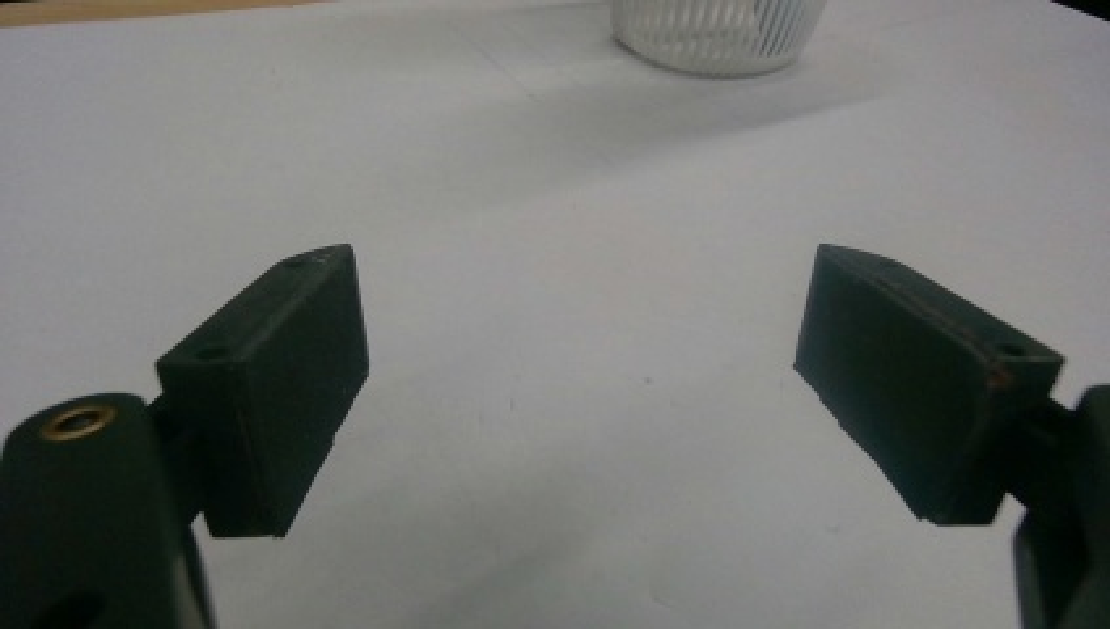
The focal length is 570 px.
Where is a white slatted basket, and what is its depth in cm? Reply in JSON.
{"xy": [718, 38], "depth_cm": 30.8}
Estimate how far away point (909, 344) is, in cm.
8.0
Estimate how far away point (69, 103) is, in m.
0.239
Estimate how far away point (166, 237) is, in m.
0.191
